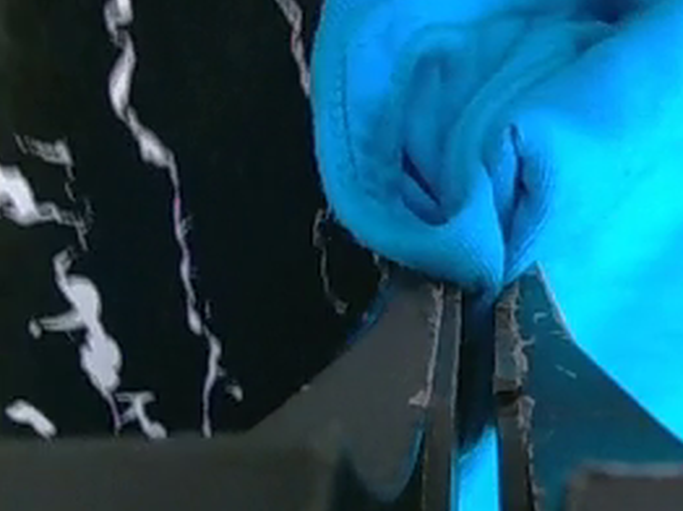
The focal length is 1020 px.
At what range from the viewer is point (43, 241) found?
0.243 metres

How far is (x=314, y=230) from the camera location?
0.879ft

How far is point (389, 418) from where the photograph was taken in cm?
8.6

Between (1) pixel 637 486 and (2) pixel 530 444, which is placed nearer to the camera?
(1) pixel 637 486

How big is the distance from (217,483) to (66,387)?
0.750ft

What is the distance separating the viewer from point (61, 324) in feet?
0.819

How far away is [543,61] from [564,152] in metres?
0.014

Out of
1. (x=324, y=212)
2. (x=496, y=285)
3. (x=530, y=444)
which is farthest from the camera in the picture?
(x=324, y=212)

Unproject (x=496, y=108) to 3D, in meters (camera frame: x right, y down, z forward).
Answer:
(0.022, -0.020, 0.139)

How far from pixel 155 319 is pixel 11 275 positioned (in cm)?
3.5

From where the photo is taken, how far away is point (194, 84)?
24.6cm

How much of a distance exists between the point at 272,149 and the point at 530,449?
0.616 ft

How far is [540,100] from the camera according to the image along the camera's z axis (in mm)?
139

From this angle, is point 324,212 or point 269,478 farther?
point 324,212

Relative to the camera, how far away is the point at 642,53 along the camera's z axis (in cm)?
14.5

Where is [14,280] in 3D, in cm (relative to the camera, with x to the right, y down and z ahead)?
(-7.2, 0.5, 24.3)

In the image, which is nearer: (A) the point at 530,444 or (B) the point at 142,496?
(B) the point at 142,496

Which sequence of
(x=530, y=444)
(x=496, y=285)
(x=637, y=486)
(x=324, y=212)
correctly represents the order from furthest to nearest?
(x=324, y=212) → (x=496, y=285) → (x=530, y=444) → (x=637, y=486)

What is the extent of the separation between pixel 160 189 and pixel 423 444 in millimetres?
180

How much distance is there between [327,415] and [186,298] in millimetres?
176

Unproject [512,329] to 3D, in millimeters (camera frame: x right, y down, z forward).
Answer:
(18, 8, 108)

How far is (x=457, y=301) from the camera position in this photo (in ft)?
0.393

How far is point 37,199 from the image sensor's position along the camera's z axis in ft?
0.787
